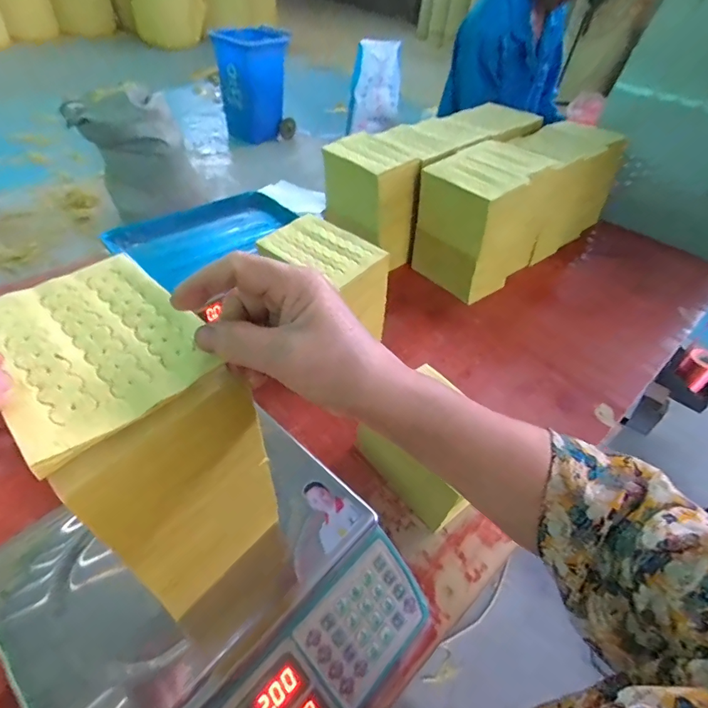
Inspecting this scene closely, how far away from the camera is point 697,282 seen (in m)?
1.037

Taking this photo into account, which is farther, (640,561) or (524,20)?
(524,20)

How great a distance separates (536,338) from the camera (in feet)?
2.698

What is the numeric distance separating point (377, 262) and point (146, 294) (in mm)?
371

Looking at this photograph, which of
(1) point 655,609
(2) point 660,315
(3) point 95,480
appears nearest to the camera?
(3) point 95,480

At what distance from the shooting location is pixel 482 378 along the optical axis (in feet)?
2.338

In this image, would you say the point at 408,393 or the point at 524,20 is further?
the point at 524,20

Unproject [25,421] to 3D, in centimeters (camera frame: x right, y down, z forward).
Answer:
(-16.7, 3.5, 22.4)

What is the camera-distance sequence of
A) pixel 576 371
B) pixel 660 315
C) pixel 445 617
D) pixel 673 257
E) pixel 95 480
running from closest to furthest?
1. pixel 95 480
2. pixel 445 617
3. pixel 576 371
4. pixel 660 315
5. pixel 673 257

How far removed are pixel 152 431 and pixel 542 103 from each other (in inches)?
64.53

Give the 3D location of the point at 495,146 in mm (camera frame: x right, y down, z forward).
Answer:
(284, -414, 880)

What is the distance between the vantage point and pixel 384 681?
1.354ft

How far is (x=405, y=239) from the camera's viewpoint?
876 mm

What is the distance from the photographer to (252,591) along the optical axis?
0.557 meters

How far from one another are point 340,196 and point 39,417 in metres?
0.743

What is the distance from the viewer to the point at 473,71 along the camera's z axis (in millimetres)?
1287

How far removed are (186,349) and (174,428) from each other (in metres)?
0.047

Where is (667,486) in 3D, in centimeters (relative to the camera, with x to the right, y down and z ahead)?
(21.7, 9.2, 30.4)

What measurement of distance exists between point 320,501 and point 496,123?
1.055 metres

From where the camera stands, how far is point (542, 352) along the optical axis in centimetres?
79.6

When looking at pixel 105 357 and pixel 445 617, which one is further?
pixel 445 617

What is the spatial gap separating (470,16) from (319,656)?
146.7 centimetres

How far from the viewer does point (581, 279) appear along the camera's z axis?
998 mm
